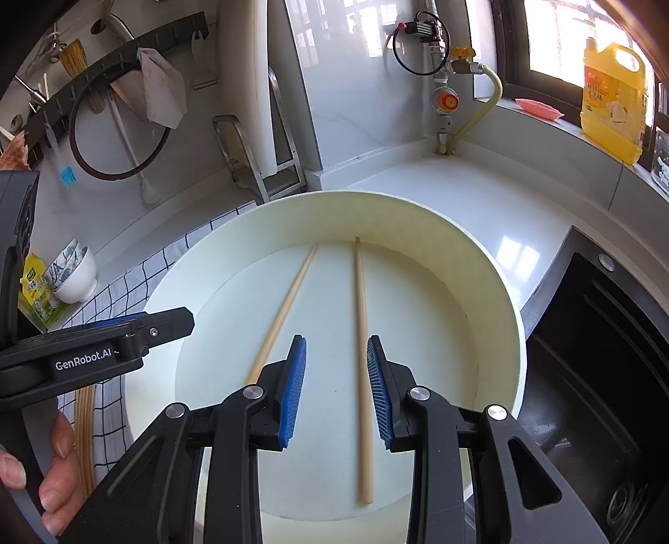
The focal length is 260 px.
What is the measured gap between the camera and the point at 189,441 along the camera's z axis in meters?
0.061

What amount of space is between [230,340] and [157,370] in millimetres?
75

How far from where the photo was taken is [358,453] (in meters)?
0.141

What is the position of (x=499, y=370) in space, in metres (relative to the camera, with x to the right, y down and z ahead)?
(0.099, 0.051, 0.126)

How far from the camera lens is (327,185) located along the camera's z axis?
1.261 feet

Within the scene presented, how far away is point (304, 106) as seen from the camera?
0.302 meters

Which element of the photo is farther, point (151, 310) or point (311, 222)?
point (311, 222)

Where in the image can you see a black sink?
(598, 377)

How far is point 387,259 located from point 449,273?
6.5cm

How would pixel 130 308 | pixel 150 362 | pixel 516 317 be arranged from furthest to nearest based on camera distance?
pixel 130 308 > pixel 150 362 > pixel 516 317

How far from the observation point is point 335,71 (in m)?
0.280

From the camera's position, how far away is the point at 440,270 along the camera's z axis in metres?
0.215

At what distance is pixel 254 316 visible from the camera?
22.8 centimetres

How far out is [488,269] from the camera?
0.505ft

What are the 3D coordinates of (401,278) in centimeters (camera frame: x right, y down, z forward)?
(5.9, -0.7, 22.9)

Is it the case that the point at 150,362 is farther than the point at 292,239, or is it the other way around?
the point at 292,239

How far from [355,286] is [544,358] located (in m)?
0.400

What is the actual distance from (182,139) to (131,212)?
20.1 centimetres
